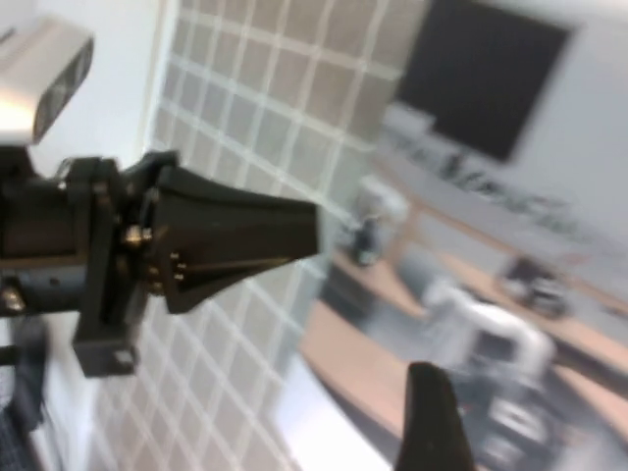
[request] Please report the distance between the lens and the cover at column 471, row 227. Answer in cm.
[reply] 24.0 cm
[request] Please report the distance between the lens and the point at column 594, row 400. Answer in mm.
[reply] 197 mm
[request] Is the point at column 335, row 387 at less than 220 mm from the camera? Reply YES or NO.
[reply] NO
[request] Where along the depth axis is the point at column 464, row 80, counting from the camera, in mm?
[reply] 256 mm
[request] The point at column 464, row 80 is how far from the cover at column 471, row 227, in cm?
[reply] 6.5 cm
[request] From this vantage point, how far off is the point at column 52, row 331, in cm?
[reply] 80.6 cm
